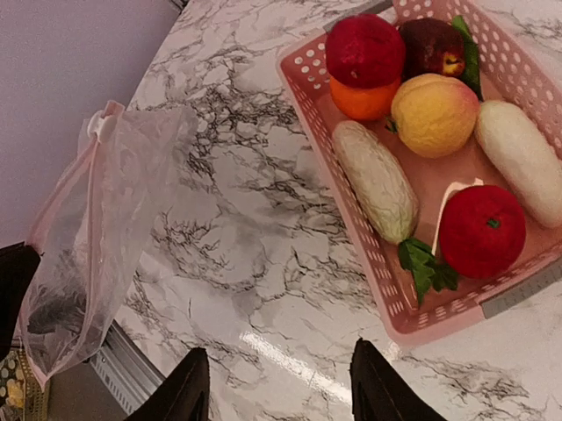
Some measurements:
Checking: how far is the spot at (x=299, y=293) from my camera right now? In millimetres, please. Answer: ~309 mm
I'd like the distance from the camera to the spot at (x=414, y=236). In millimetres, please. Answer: ~258 mm
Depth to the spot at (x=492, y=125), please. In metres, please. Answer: ~0.201 m
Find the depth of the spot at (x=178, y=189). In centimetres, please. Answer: ~44.3 cm
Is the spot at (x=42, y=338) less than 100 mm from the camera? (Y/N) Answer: N
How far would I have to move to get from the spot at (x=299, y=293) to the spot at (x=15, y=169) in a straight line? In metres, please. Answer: ~0.650 m
